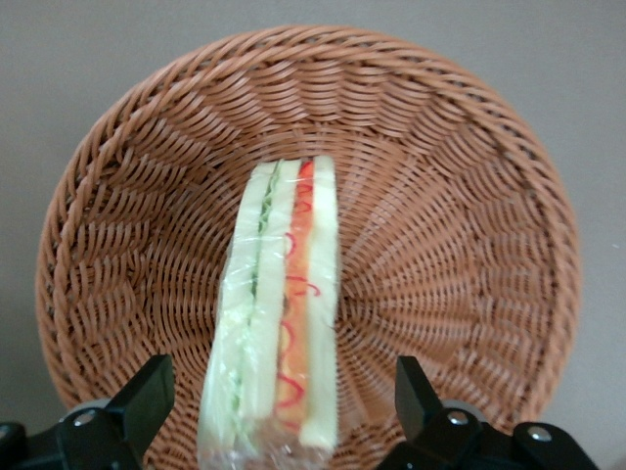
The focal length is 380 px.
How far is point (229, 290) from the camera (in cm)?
16.5
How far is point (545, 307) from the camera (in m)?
0.215
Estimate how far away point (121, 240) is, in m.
0.219
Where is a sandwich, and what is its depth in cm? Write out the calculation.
Position in the image: (284, 322)
Edge pixels: (219, 309), (336, 310)
Size in pixels = √((336 - 219)² + (310 - 309)²) = 117 px
Actual size ≈ 5.0 cm
Depth = focal length × actual size / size in pixels = 380 × 5.0 / 117 = 16.2 cm
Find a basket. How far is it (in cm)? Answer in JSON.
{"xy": [470, 196], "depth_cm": 22.8}
